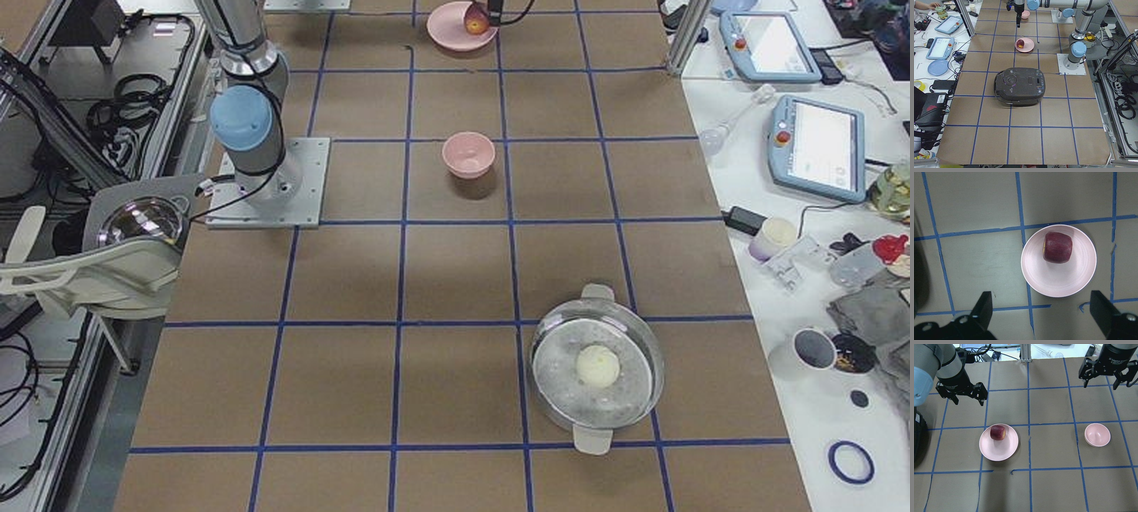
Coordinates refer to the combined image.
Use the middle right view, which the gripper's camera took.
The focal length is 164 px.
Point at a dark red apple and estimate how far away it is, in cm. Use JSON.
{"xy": [1057, 247], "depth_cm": 37.0}
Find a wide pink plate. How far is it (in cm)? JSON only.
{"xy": [1057, 281], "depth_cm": 46.3}
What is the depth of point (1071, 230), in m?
0.416
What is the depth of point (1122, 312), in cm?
48.3
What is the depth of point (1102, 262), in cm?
45.1
